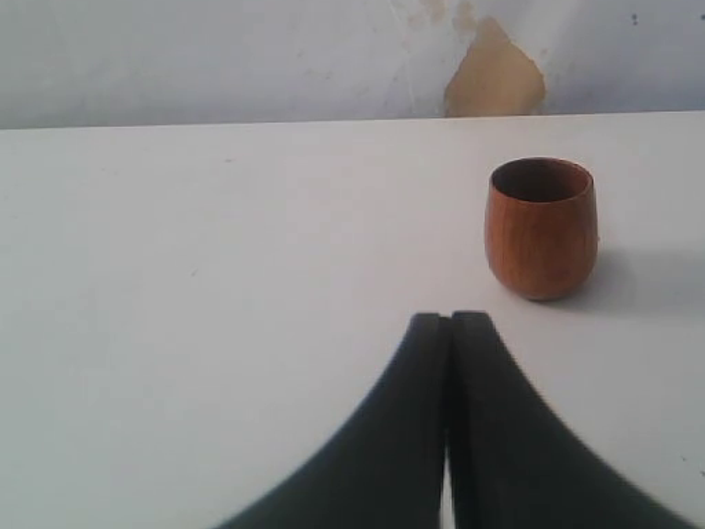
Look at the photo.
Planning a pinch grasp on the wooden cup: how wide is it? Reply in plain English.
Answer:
The estimated width of the wooden cup is 2.7 inches.
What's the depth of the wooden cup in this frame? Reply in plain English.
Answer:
The camera is separated from the wooden cup by 16.0 inches.
